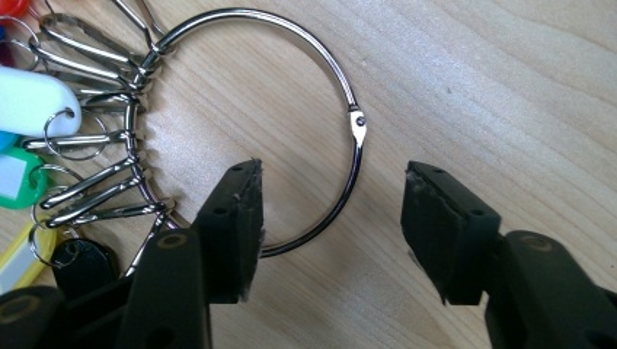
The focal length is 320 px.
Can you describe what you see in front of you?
I'm looking down at a light wood-grain surface with a large, shiny metal ring on it. Metal clips are bunched along the ring's left side, with colourful plastic tags next to them. The two black fingers of my gripper reach in from the bottom of the view.
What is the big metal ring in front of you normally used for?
Holding keys or tags together.
Estimate the camera's range to the surface at x=66, y=194. Round it. Write numbers in words.
Eleven centimetres
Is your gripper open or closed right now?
It's open.
